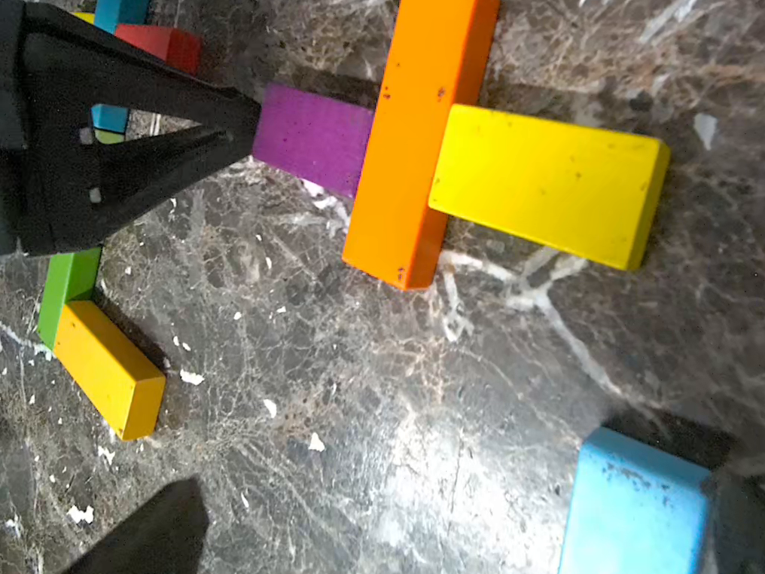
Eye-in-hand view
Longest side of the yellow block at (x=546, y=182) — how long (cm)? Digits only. 6.1
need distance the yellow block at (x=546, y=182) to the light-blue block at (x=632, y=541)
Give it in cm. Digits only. 8.0
